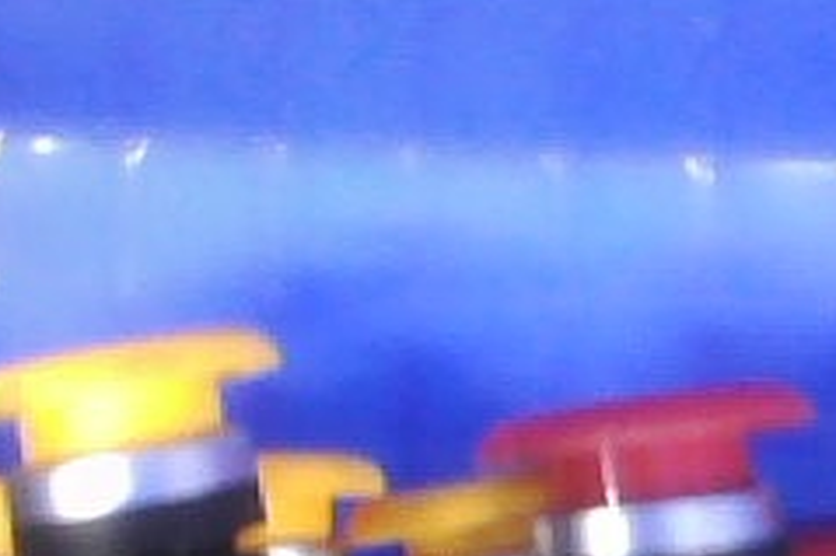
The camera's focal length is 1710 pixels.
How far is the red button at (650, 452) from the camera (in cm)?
19.5
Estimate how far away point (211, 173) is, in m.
0.26
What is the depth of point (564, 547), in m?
0.20
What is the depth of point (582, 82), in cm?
25.6
